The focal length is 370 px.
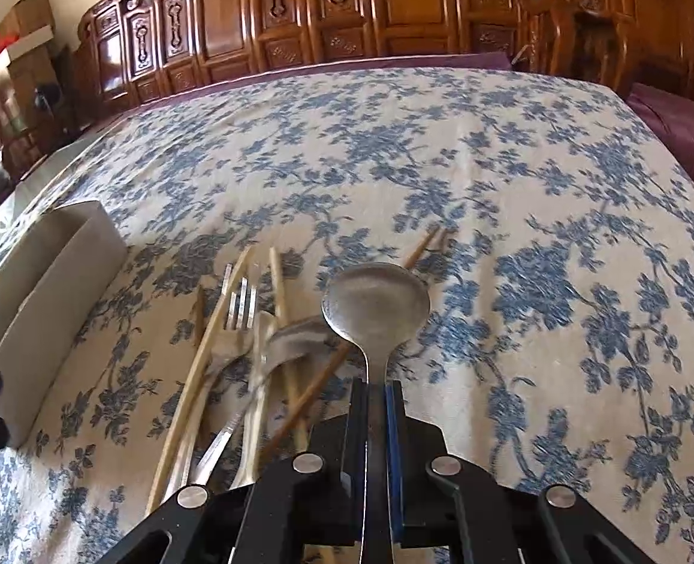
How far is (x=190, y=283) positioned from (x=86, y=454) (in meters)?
0.14

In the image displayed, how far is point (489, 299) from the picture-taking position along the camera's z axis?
0.615 ft

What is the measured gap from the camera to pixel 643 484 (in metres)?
0.10

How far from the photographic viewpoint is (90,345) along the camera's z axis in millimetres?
219

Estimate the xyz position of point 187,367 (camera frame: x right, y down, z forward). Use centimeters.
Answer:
(-9.1, 4.7, 19.2)

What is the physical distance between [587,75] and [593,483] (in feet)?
2.70

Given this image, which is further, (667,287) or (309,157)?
(309,157)

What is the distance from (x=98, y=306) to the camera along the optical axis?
0.808 feet

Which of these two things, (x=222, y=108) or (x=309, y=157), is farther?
(x=222, y=108)

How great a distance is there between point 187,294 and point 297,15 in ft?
4.02

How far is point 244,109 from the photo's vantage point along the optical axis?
1.595 ft

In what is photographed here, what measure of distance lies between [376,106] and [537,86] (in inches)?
9.49

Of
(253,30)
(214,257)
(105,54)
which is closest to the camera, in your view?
(214,257)

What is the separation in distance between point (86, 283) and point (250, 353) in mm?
163

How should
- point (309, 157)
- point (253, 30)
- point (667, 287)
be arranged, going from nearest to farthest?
point (667, 287) < point (309, 157) < point (253, 30)

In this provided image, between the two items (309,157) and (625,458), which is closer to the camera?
(625,458)

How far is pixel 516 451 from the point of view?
13.1 cm

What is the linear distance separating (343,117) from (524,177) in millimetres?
222

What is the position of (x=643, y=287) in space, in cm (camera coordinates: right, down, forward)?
(17.9, 0.1, 17.1)

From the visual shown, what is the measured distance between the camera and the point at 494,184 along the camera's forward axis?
25.8cm

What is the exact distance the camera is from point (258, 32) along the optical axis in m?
1.10

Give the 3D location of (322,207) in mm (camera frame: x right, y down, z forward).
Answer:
(-19, -56, 271)

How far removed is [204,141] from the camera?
1.419ft
